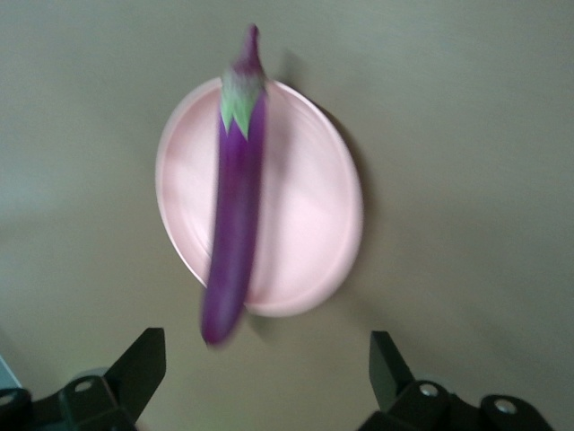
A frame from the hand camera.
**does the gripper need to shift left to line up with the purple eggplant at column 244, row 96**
yes

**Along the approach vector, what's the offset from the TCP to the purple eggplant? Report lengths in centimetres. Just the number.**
8.3

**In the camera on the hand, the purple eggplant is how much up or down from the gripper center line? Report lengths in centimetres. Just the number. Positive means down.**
-13.8

